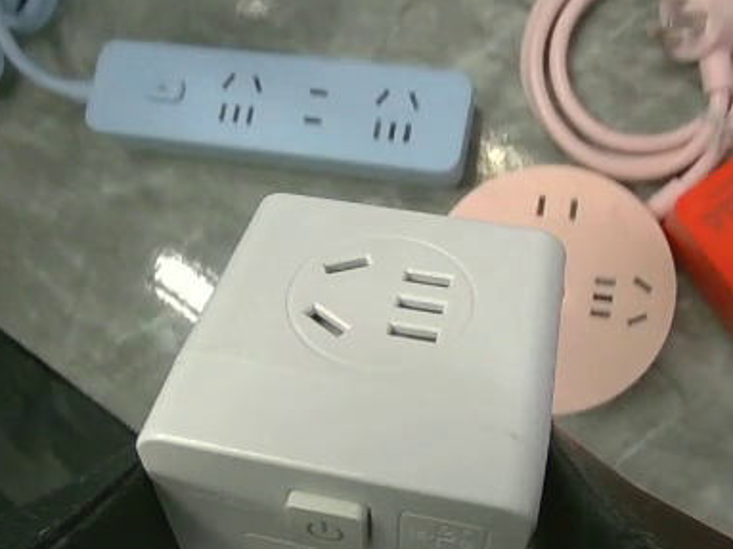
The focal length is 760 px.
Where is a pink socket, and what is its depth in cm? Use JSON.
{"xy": [621, 299], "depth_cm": 29.4}
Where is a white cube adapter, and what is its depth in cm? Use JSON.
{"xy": [343, 439], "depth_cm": 10.8}
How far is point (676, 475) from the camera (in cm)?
31.9
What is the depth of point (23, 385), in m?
0.383
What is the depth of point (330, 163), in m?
0.322
